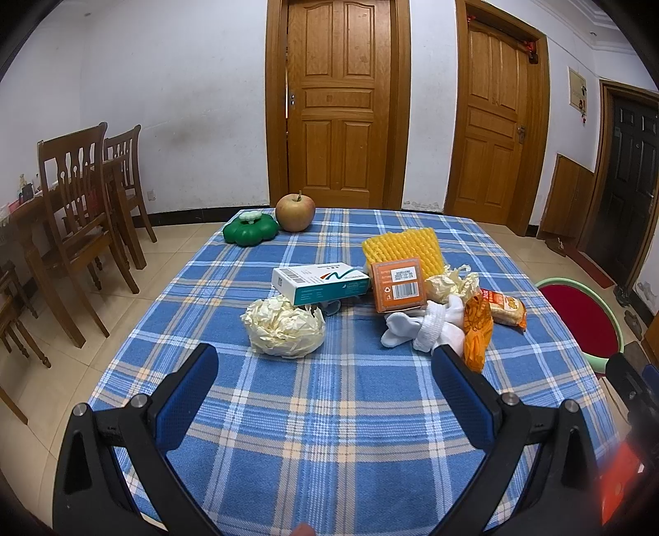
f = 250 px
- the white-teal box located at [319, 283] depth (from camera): 23.0 cm
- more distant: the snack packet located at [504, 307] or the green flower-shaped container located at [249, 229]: the green flower-shaped container
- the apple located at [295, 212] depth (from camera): 40.9 cm
